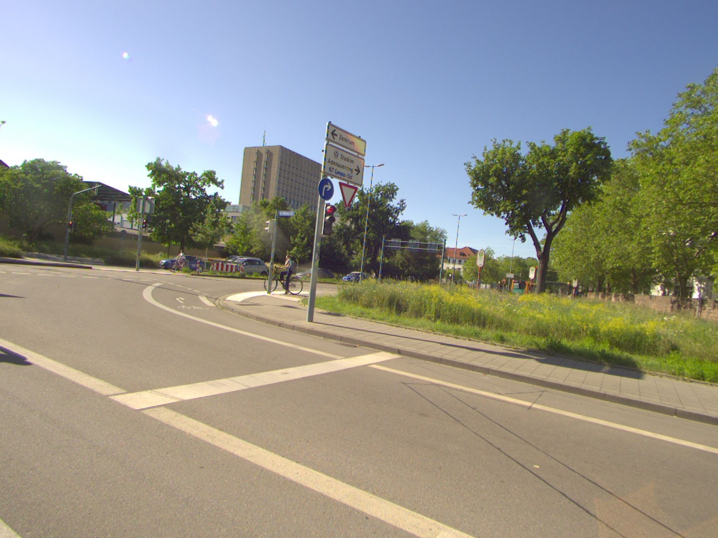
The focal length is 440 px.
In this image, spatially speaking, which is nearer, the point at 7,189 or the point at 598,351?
the point at 598,351

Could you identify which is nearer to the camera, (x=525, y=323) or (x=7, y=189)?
(x=525, y=323)

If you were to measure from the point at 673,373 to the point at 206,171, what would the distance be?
54531 millimetres

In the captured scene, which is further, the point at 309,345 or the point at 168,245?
the point at 168,245

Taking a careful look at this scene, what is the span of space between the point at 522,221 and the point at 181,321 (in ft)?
66.6

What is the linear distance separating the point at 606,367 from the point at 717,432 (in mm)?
3656

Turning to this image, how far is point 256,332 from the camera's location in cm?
1018

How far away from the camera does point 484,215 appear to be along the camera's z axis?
94.0 ft

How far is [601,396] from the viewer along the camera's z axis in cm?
758

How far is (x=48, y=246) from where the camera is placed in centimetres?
4349

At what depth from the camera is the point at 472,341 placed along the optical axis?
11.7 meters

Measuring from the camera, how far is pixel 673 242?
3880cm

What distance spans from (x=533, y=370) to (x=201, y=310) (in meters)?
9.10

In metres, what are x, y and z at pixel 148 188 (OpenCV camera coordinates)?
(-24.23, -8.95, 51.40)

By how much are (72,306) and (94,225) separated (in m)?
42.4

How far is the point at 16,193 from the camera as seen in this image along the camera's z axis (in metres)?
37.3

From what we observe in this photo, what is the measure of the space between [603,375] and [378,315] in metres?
6.65

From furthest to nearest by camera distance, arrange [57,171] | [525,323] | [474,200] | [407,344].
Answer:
[57,171], [474,200], [525,323], [407,344]

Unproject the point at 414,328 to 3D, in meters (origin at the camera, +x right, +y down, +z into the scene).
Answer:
(1.61, 1.66, 12.66)

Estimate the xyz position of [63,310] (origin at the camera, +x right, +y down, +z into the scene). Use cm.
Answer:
(-653, 88, 980)

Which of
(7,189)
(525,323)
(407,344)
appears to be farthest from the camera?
(7,189)

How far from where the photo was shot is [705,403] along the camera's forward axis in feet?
24.8

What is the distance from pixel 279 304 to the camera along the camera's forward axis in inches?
635
